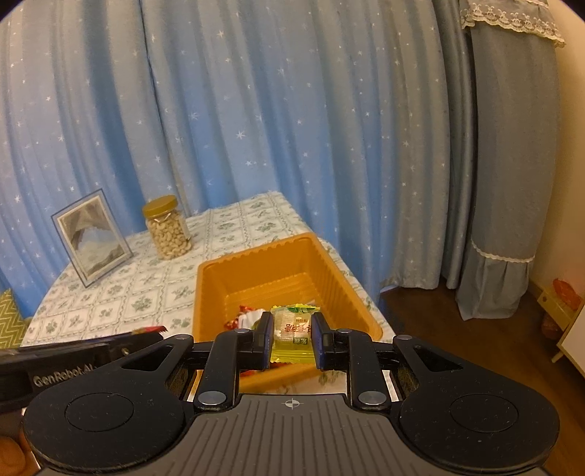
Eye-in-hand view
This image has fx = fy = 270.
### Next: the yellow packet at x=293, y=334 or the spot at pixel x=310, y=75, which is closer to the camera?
The yellow packet at x=293, y=334.

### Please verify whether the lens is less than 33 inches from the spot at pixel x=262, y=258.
Yes.

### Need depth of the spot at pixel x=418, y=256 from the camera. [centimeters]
132.5 centimeters.

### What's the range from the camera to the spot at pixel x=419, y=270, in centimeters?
136.2 centimeters.

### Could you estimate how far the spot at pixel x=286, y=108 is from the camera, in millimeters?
880 millimeters.

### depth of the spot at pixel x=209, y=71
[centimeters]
73.1 centimeters.

